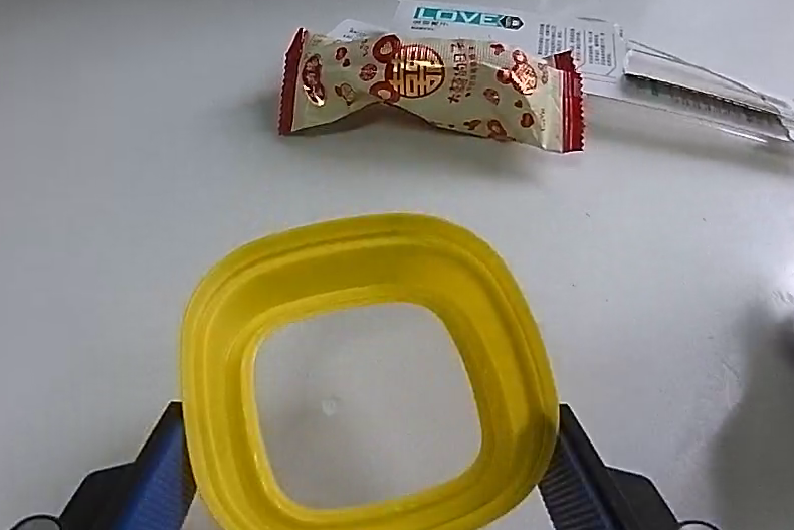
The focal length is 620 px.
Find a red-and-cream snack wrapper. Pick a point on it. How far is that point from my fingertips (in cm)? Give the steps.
Where the fingertips would meet: pixel (367, 418), depth ≈ 13.1 cm
Red-and-cream snack wrapper: pixel (482, 89), depth ≈ 21.8 cm
Ahead = object depth − fingertip depth = 21.8 − 13.1 = 8.7 cm
Right of the fingertips ≈ 4.2 cm
Down from the fingertips ≈ -9.7 cm
Total distance = √(ahead² + right² + down²) = √(8.7² + 4.2² + (-9.7)²) = 13.7 cm
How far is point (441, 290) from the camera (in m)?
0.14
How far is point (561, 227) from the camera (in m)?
0.21
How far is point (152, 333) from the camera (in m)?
0.19
